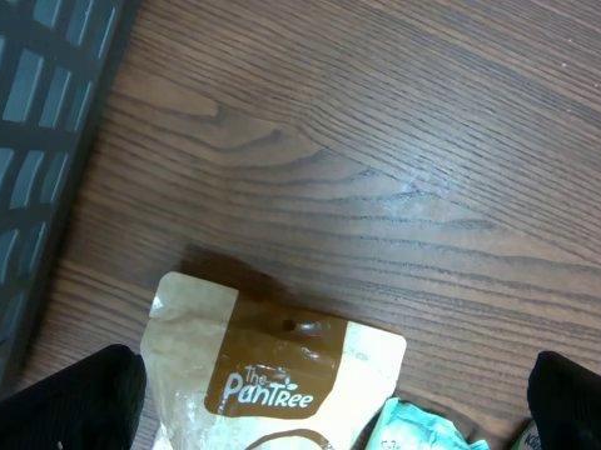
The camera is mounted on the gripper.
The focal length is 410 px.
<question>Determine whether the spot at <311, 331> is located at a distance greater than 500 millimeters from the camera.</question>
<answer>No</answer>
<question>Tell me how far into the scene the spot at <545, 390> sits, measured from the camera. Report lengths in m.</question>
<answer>0.085 meters from the camera.</answer>
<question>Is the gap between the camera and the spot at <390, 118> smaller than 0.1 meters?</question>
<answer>No</answer>
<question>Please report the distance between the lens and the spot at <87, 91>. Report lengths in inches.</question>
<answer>The camera is 7.8 inches from the spot at <87, 91>.</answer>
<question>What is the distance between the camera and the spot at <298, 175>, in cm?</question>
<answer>25.0 centimeters from the camera.</answer>
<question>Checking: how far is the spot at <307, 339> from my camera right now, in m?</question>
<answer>Depth: 0.238 meters.</answer>
